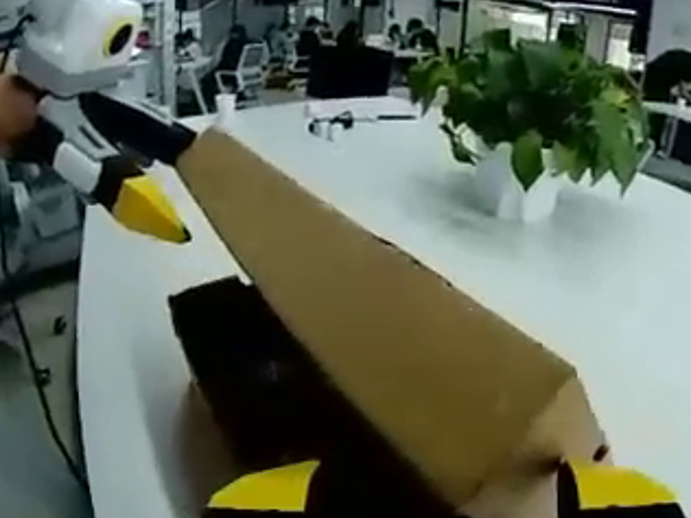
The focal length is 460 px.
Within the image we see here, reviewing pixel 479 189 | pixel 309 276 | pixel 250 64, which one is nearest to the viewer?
pixel 309 276

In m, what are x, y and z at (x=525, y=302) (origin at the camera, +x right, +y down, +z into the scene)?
(0.199, 0.049, 0.483)

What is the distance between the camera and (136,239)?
65.2 cm

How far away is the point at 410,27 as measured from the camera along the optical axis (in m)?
5.840

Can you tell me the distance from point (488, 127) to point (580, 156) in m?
0.134

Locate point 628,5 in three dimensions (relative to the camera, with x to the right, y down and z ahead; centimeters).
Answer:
(351.6, -342.0, 452.7)

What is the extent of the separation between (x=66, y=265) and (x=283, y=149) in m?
1.656

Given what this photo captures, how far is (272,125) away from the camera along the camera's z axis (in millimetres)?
1304

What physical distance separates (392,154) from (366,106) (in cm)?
65.7

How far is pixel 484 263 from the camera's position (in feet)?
1.850

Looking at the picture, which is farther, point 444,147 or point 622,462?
point 444,147

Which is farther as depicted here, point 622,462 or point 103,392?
point 103,392

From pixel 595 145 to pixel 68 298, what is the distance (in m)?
2.077

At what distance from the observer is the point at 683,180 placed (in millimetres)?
3264

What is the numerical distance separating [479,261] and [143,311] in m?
0.415

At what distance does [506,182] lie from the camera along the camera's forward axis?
65.6cm

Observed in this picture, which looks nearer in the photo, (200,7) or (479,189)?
(479,189)

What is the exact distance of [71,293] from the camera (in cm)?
185.2

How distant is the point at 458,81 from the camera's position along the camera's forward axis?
61.5 cm

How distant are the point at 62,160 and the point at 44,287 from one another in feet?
7.059

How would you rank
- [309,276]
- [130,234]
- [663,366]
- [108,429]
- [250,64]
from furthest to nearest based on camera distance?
[250,64] → [130,234] → [663,366] → [108,429] → [309,276]

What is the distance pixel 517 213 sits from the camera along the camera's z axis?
675 millimetres

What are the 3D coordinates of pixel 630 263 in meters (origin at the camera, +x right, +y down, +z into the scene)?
(0.395, 0.005, 0.554)
